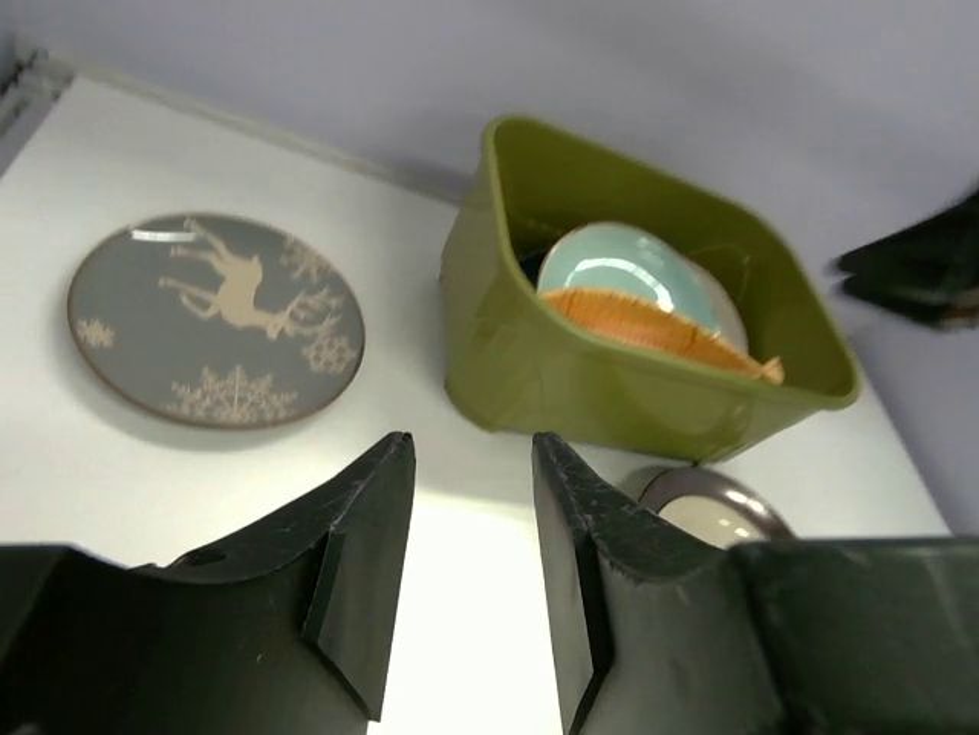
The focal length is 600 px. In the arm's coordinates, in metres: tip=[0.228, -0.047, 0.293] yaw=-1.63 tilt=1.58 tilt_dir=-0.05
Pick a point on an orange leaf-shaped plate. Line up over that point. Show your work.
Orange leaf-shaped plate: at (650, 322)
Where the gripper would land: (278, 687)
Gap right in the picture ≈ 0.244 m
Gap up in the picture ≈ 0.299 m
Picture right, in the arm's axes = (cos(yaw), sin(yaw)) = (cos(-1.63), sin(-1.63)) = (-0.059, -0.998)
Picture up, in the arm's axes = (-sin(yaw), cos(yaw)) = (0.998, -0.059)
Move = gap right · picture right + gap up · picture up = 0.244 · (-0.059, -0.998) + 0.299 · (0.998, -0.059) = (0.284, -0.261) m
New position = tip + move = (0.228, -0.047) + (0.284, -0.261) = (0.512, -0.308) m
Length of the move = √(0.284² + (-0.261)²) = 0.386 m
Lined up before moving (within 0.02 m)? 0.386 ≥ 0.02, so no
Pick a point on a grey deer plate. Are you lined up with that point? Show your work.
Grey deer plate: at (213, 317)
Where the gripper would land: (278, 687)
Gap right in the picture ≈ -0.108 m
Gap up in the picture ≈ 0.254 m
Picture right, in the arm's axes = (cos(yaw), sin(yaw)) = (cos(-1.63), sin(-1.63)) = (-0.059, -0.998)
Picture up, in the arm's axes = (-sin(yaw), cos(yaw)) = (0.998, -0.059)
Move = gap right · picture right + gap up · picture up = -0.108 · (-0.059, -0.998) + 0.254 · (0.998, -0.059) = (0.260, 0.093) m
New position = tip + move = (0.228, -0.047) + (0.260, 0.093) = (0.488, 0.046) m
Length of the move = √(0.260² + 0.093²) = 0.276 m
Lined up (within 0.02 m)? 0.276 ≥ 0.02, so no
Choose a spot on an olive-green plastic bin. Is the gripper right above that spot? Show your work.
Olive-green plastic bin: at (520, 359)
Where the gripper would land: (278, 687)
Gap right in the picture ≈ 0.112 m
Gap up in the picture ≈ 0.212 m
Picture right, in the arm's axes = (cos(yaw), sin(yaw)) = (cos(-1.63), sin(-1.63)) = (-0.059, -0.998)
Picture up, in the arm's axes = (-sin(yaw), cos(yaw)) = (0.998, -0.059)
Move = gap right · picture right + gap up · picture up = 0.112 · (-0.059, -0.998) + 0.212 · (0.998, -0.059) = (0.205, -0.124) m
New position = tip + move = (0.228, -0.047) + (0.205, -0.124) = (0.433, -0.171) m
Length of the move = √(0.205² + (-0.124)²) = 0.240 m
Lined up (within 0.02 m)? 0.240 ≥ 0.02, so no
